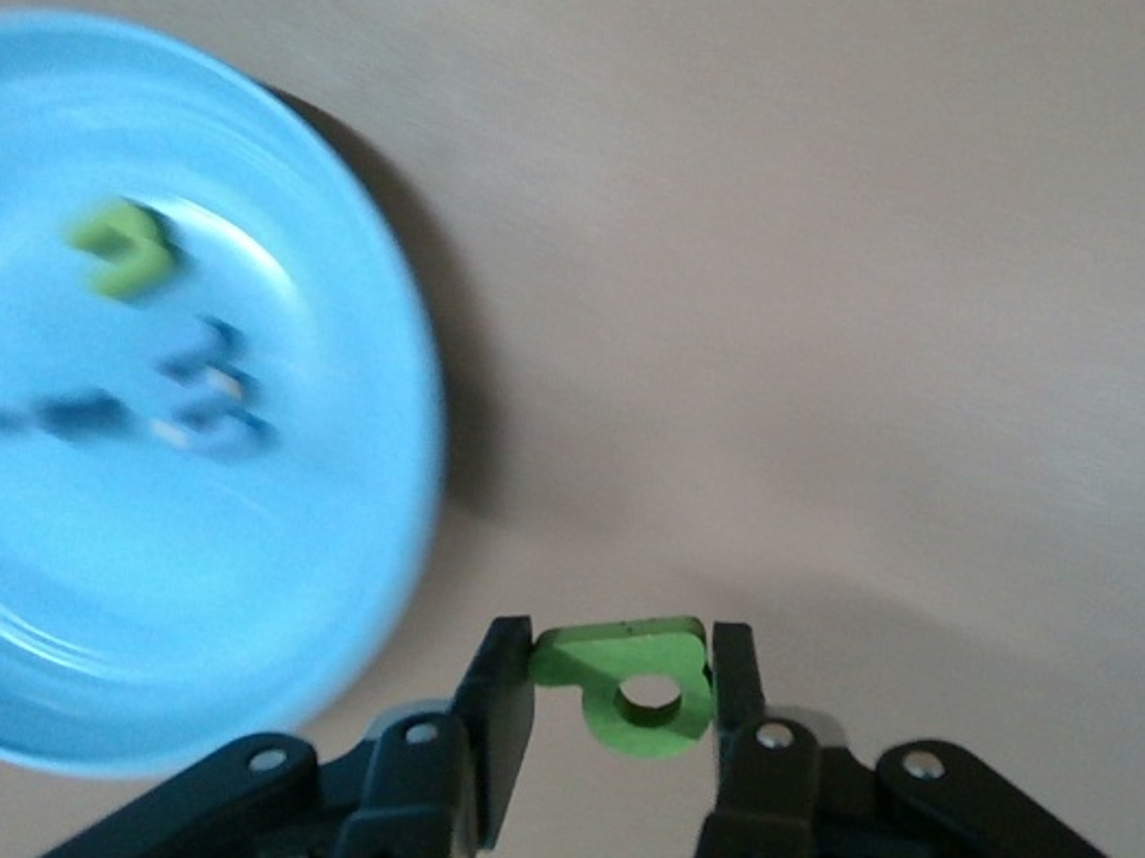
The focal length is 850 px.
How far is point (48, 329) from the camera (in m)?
0.235
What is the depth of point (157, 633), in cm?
24.1
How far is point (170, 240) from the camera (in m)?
0.230
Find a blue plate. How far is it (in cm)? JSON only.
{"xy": [190, 591], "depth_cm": 24.0}
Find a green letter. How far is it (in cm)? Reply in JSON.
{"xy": [124, 253], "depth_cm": 22.9}
